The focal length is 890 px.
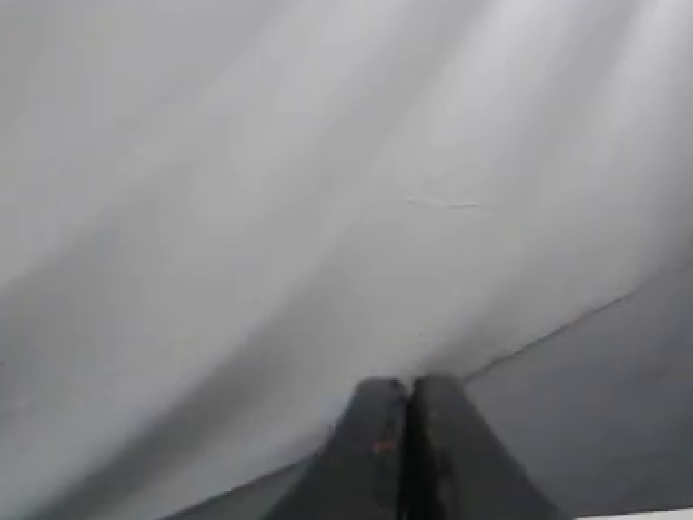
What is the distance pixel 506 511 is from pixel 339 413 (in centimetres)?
93.4

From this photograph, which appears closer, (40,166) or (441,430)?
(441,430)

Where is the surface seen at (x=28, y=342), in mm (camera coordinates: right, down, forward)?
(-314, 82, 917)

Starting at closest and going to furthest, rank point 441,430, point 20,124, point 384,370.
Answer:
point 441,430 → point 20,124 → point 384,370

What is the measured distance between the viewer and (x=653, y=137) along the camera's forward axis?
93.7 centimetres

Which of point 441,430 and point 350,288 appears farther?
point 350,288

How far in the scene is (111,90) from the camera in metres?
0.839

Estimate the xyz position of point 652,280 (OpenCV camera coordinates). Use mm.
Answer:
(347, 24, 1000)

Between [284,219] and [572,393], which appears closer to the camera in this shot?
[284,219]

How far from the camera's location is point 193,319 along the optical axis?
93.6cm

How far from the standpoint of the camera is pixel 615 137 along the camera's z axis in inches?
36.64

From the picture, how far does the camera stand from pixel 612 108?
0.918 meters

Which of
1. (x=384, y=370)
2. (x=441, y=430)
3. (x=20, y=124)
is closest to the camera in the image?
(x=441, y=430)

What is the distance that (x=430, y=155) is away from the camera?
90.9 cm

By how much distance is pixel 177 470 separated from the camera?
0.999 meters

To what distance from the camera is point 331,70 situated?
0.862 meters

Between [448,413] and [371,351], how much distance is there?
879 mm

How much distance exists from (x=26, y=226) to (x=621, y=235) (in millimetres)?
614

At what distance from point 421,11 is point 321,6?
97mm

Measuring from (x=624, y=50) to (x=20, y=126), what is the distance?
590 millimetres

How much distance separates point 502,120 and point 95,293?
44.4cm

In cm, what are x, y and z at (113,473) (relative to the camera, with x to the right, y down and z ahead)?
(-24.8, 22.8, 98.7)

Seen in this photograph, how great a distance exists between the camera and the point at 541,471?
107.1 centimetres
